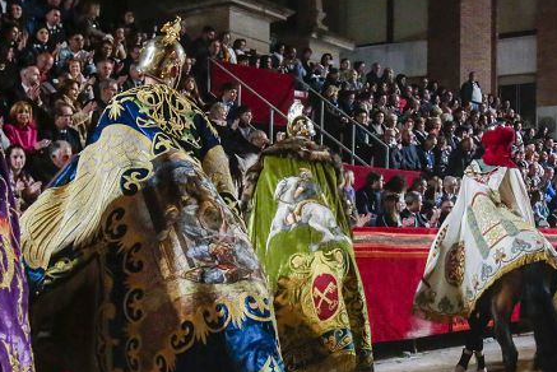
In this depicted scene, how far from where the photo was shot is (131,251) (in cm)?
342

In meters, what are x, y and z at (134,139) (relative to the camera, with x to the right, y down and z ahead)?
(-0.60, -0.19, 3.70)

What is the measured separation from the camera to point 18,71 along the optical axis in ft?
33.3

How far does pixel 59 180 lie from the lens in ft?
13.9

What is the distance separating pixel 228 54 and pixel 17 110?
22.3 feet

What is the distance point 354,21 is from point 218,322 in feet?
86.6

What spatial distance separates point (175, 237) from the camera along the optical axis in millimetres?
3404

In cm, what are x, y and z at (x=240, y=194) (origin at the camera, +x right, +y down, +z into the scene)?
(-26, 6, 605)

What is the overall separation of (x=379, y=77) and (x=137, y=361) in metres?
17.5

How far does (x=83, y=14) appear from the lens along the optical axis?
540 inches

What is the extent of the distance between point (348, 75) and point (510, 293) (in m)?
12.1

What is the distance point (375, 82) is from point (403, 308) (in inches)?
406

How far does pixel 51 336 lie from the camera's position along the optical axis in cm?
395

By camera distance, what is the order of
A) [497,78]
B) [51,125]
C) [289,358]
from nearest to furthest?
[289,358], [51,125], [497,78]

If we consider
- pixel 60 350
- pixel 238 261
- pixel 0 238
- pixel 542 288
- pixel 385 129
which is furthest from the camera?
pixel 385 129

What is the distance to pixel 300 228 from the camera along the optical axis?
5692 mm

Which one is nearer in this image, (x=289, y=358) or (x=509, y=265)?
(x=289, y=358)

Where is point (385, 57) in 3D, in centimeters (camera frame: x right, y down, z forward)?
(349, -413, 2789)

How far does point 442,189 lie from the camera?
46.9ft

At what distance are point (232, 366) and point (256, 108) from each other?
40.5ft

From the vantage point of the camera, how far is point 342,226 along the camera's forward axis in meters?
5.89

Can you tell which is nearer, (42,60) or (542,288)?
(542,288)

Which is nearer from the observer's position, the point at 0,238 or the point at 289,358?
the point at 0,238
